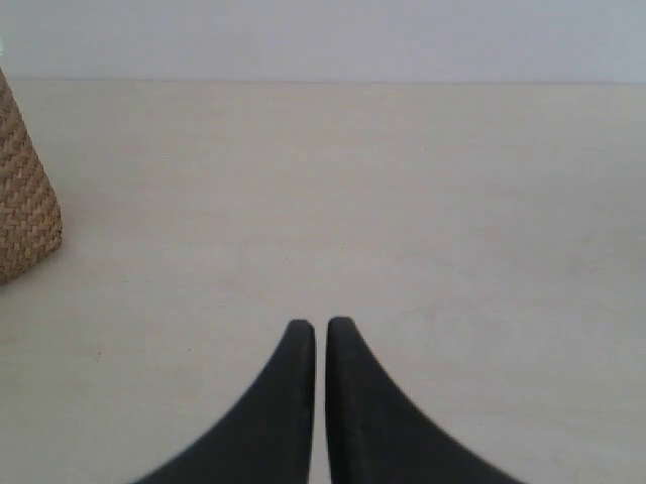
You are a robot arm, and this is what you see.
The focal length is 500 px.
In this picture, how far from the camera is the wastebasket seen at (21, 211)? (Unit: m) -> roughly 0.377 meters
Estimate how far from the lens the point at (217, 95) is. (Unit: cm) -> roughly 65.2 centimeters
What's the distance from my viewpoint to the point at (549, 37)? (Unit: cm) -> roughly 57.0 centimeters
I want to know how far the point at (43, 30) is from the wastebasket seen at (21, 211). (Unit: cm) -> roughly 43.3 centimeters
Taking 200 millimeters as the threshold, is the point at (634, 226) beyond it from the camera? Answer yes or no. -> yes
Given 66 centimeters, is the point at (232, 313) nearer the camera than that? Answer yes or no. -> yes
